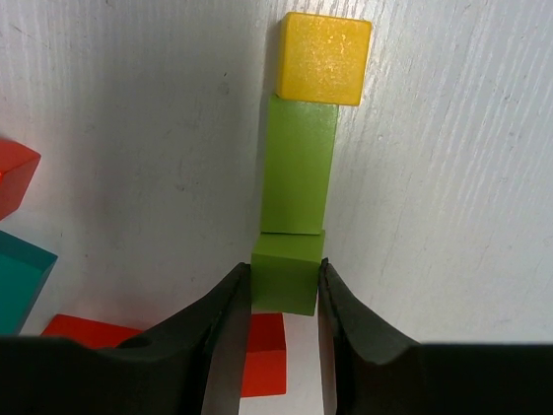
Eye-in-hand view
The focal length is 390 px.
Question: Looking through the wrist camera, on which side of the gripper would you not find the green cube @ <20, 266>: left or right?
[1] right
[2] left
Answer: 1

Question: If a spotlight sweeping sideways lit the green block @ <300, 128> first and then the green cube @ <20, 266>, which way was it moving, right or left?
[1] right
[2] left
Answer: 2

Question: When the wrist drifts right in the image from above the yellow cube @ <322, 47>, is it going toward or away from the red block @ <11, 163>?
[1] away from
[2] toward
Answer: 1

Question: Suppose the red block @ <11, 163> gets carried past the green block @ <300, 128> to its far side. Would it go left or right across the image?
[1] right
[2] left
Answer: 1

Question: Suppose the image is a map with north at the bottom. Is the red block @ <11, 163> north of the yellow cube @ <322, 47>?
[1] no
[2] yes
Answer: 2

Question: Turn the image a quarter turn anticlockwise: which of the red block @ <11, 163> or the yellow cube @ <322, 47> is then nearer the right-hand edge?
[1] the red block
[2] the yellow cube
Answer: 1

